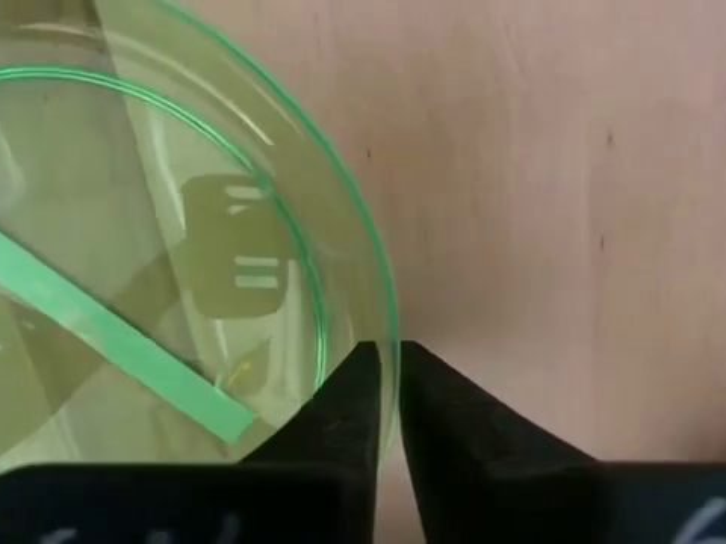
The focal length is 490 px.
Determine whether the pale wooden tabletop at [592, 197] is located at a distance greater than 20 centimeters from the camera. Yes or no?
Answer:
No
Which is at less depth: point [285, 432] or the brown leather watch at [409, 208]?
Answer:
Can't see any brown leather watch
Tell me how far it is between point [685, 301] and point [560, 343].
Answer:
2.7 centimeters
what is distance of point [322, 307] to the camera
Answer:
11.6 centimeters
